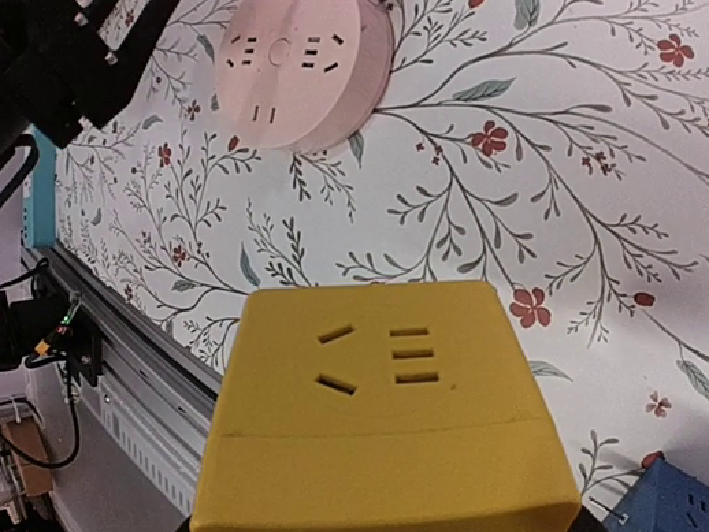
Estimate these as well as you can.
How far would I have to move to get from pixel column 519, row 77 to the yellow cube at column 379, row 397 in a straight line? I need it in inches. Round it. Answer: 6 in
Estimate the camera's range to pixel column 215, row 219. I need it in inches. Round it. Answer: 12 in
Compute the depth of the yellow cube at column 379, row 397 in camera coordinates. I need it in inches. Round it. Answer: 3 in
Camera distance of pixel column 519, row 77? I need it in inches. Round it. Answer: 7 in
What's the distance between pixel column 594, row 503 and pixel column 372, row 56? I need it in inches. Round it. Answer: 9 in
